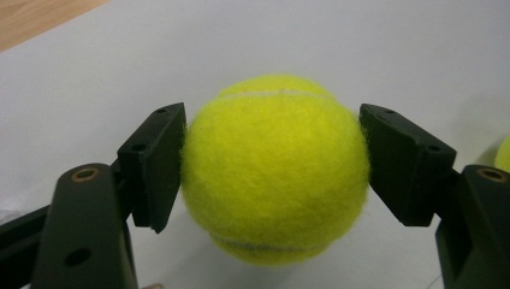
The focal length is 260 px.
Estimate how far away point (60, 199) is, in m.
0.064
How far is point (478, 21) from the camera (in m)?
0.217
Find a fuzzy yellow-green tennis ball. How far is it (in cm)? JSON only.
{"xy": [274, 170], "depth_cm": 8.2}
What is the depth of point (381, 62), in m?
0.202
